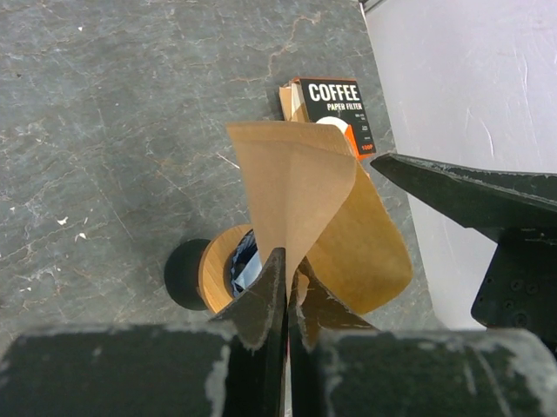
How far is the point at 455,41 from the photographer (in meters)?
0.670

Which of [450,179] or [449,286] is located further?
[449,286]

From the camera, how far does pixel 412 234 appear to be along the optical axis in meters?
0.750

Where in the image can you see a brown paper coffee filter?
(300, 191)

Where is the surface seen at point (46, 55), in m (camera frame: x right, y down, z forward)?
(-0.263, -0.174, 0.433)

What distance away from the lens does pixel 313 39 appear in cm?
67.1

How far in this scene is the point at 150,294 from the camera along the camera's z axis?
0.457 metres

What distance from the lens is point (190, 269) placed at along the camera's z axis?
0.451 m

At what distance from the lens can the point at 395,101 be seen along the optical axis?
78.8 cm

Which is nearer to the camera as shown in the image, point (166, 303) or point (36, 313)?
point (36, 313)

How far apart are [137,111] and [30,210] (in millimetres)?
169

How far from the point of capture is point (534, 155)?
0.595 meters

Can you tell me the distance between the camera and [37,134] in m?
0.416

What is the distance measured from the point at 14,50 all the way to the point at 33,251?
0.721ft

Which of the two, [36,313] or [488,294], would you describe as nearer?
[488,294]

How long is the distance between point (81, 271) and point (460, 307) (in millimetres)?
675

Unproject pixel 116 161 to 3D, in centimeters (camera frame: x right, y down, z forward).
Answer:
(-19.4, -5.7, 45.8)

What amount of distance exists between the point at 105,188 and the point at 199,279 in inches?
7.20

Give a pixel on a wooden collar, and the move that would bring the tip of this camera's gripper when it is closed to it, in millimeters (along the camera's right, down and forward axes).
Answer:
[218,269], offset (-59, 37, 200)
